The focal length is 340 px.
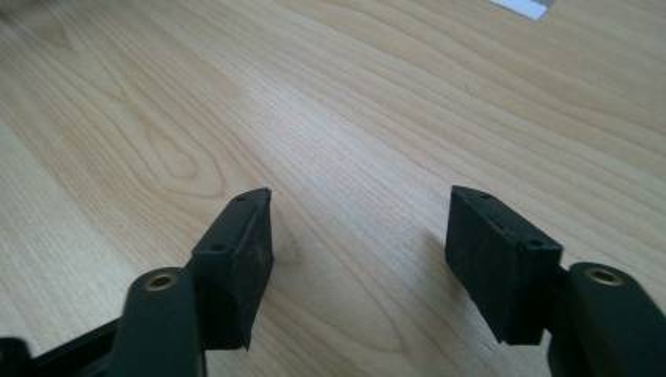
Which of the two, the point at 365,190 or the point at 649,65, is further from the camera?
the point at 649,65

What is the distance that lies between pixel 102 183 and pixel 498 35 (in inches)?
7.23

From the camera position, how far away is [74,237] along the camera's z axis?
110 millimetres

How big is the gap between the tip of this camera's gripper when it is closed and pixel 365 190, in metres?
0.010

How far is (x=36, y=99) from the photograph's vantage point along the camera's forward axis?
0.467ft

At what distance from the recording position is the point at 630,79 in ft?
0.492

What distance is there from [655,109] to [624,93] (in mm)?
13

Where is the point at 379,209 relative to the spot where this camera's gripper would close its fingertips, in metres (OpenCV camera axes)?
(0.007, 0.001, 0.005)

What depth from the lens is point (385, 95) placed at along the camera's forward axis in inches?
5.67

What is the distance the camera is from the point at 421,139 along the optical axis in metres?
0.133

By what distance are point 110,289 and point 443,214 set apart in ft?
0.354

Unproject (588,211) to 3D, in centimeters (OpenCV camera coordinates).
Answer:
(8.8, 0.8, 11.7)

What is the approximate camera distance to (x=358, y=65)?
154 mm

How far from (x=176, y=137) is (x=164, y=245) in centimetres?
4.5

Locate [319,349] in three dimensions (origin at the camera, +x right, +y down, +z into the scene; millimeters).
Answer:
(-4, 45, 94)

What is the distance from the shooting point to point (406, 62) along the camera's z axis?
155 millimetres

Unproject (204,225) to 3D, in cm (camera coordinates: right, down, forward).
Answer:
(-4.2, 1.2, 11.3)

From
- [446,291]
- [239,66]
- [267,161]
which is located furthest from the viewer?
[239,66]

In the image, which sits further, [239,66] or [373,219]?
[239,66]

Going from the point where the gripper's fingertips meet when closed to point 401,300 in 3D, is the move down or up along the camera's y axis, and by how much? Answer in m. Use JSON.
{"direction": "down", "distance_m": 0.027}

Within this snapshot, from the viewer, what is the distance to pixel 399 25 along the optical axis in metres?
0.168

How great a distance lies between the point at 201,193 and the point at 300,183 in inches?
1.37

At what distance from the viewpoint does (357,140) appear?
132 millimetres

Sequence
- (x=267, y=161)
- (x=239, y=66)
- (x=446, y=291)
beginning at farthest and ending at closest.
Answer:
(x=239, y=66)
(x=267, y=161)
(x=446, y=291)

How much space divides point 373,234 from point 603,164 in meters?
0.093

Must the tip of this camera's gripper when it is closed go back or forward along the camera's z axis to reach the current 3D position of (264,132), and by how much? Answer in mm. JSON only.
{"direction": "forward", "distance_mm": 21}
